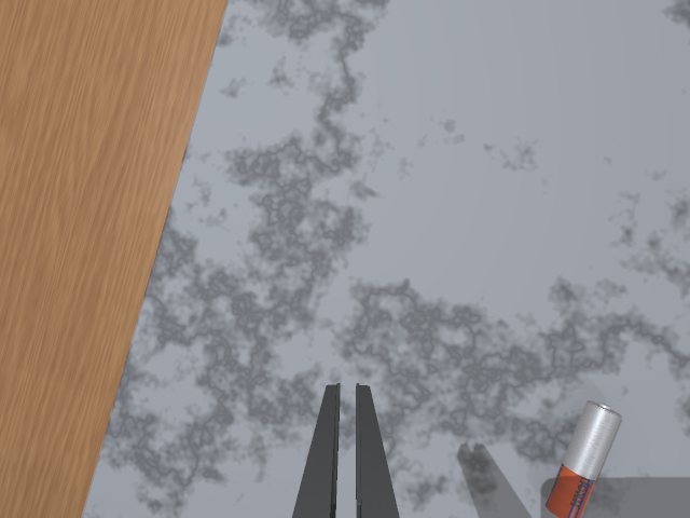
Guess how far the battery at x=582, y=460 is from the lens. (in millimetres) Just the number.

210

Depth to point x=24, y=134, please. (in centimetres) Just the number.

106.0

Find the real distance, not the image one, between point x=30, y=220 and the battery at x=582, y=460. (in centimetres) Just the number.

115.4

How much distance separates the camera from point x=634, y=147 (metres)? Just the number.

0.222

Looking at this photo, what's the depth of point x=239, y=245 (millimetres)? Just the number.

242

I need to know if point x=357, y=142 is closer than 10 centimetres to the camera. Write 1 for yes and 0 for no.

0

